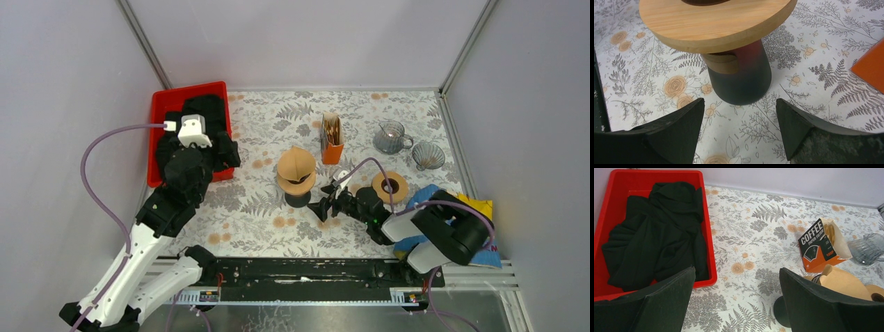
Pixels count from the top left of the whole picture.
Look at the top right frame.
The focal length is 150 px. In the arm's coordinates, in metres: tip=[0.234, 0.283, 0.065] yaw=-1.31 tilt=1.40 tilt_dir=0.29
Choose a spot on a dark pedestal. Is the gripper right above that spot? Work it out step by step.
Dark pedestal: pixel (740, 82)
Where the gripper would land: (739, 101)
Offset right in the image ≈ -0.001 m
Offset up in the image ≈ 0.029 m
Image right, in the arm's axes = (cos(yaw), sin(yaw)) = (cos(-1.31), sin(-1.31)) = (0.258, -0.966)
Image up, in the arm's axes = (-sin(yaw), cos(yaw)) = (0.966, 0.258)
Move = offset right × image right + offset up × image up = -0.001 × (0.258, -0.966) + 0.029 × (0.966, 0.258) = (0.028, 0.008) m
Goal = tip + move = (0.234, 0.283) + (0.028, 0.008) = (0.262, 0.291) m
Length of the move = √(0.028² + 0.008²) = 0.029 m
Lined up (within 0.02 m)? 0.029 ≥ 0.02, so no
